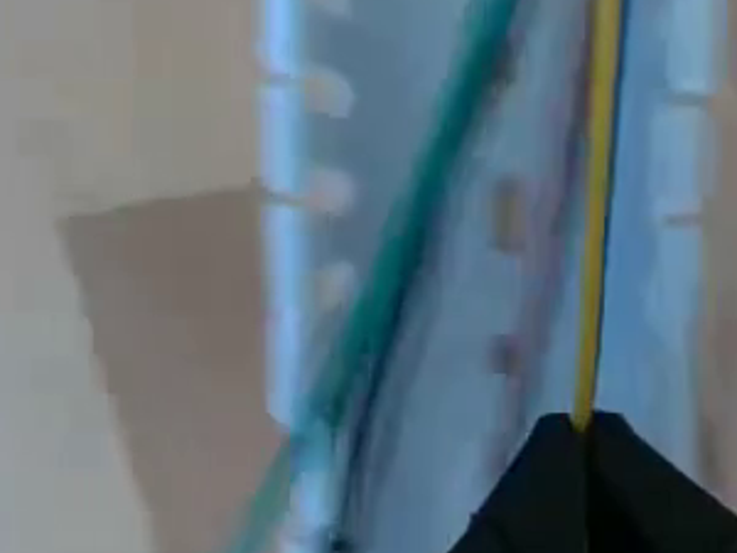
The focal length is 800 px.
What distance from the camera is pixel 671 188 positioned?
122mm

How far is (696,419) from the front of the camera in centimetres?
13.0

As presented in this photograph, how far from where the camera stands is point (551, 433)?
95mm

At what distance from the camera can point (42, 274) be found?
0.151m

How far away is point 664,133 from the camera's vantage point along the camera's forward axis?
0.121 m

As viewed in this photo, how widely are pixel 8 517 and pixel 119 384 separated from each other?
3.6 centimetres

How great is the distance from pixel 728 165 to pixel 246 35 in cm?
8.0

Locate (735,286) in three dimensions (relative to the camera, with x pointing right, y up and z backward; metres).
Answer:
(0.061, -0.001, -0.125)

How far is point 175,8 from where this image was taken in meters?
0.138

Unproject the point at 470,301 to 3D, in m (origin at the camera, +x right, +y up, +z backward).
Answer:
(0.017, -0.004, -0.134)

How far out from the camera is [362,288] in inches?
5.43

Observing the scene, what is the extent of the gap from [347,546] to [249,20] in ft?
0.298

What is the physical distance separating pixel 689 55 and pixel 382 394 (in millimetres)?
75

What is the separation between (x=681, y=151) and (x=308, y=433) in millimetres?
80

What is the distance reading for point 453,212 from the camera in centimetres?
13.2

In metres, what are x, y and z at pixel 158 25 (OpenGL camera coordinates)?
(-0.033, 0.040, -0.139)

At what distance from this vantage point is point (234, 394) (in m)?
0.147

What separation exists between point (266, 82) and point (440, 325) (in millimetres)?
49
